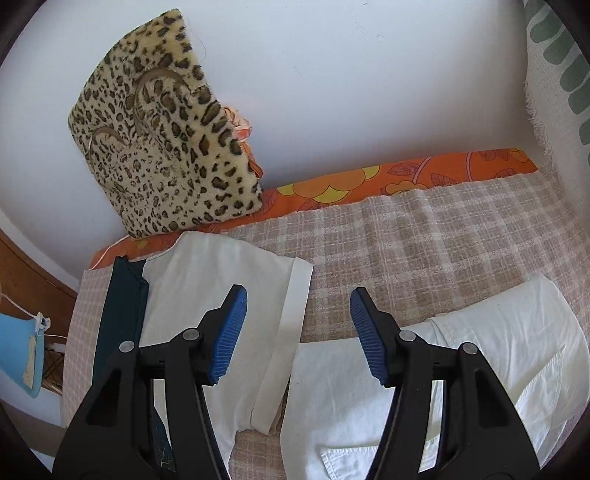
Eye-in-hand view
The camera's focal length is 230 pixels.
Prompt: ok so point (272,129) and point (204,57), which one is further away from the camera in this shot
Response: point (272,129)

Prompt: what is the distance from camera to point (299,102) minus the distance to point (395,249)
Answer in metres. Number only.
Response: 0.082

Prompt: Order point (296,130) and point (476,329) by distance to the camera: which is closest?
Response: point (476,329)

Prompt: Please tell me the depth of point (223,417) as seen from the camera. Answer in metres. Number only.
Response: 0.173

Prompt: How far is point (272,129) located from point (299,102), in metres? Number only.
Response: 0.064

